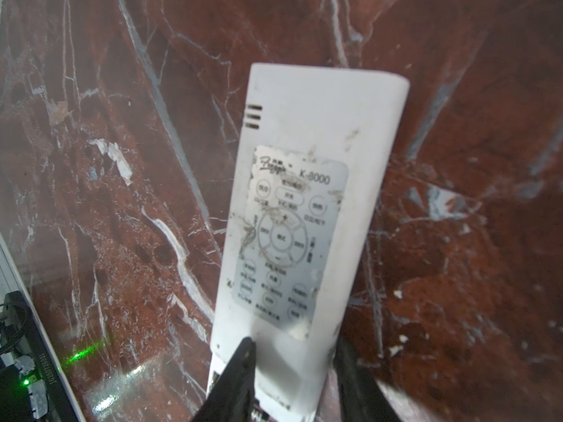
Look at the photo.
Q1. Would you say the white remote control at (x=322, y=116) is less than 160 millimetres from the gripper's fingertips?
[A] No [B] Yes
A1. B

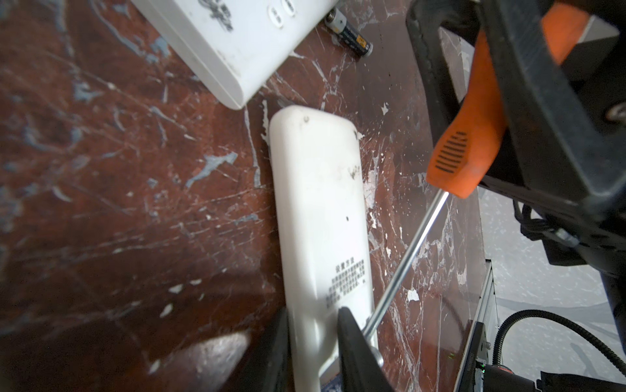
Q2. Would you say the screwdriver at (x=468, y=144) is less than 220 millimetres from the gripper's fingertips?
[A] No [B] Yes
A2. B

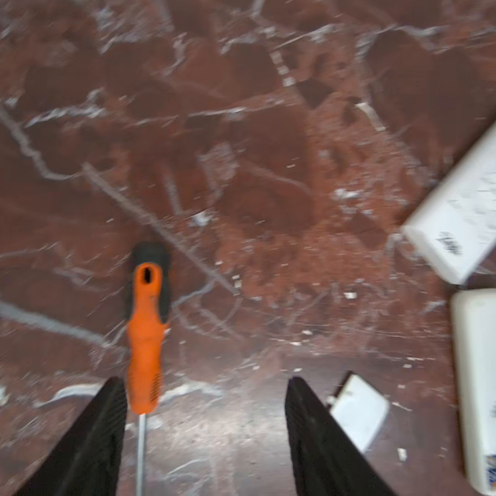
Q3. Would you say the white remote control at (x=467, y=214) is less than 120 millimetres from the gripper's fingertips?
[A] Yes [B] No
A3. B

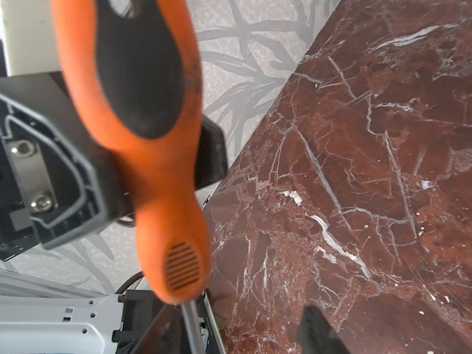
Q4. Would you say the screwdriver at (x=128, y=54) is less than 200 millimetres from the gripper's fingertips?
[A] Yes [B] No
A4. A

